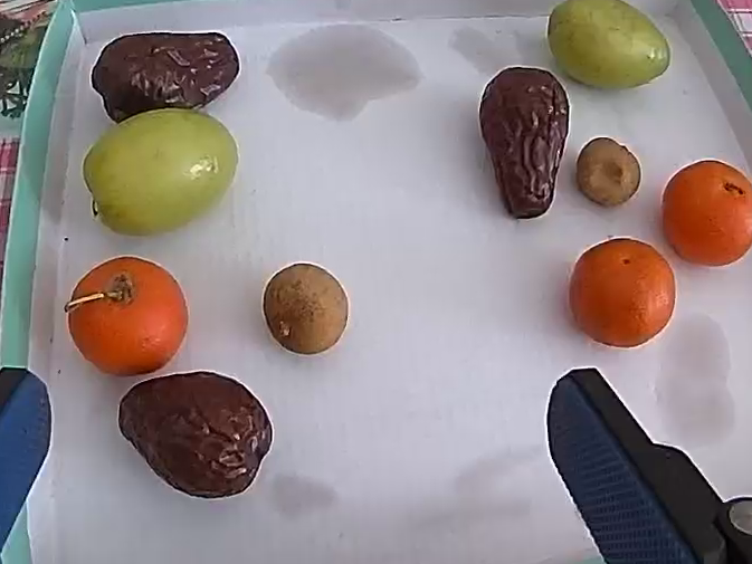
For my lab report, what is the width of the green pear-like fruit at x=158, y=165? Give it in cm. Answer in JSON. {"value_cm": 4.7}
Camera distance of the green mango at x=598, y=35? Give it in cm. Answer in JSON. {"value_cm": 23.9}
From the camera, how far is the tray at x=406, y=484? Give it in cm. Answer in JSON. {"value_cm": 18.2}
